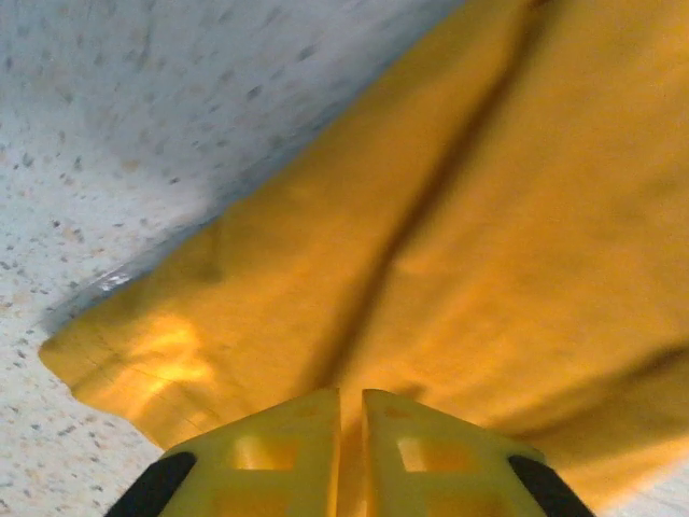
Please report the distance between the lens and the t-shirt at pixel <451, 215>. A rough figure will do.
142 millimeters
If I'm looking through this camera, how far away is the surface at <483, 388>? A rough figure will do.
167 millimeters
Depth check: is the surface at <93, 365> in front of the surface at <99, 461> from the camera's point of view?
yes
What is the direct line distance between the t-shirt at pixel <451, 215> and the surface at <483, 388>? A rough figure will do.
74 millimeters
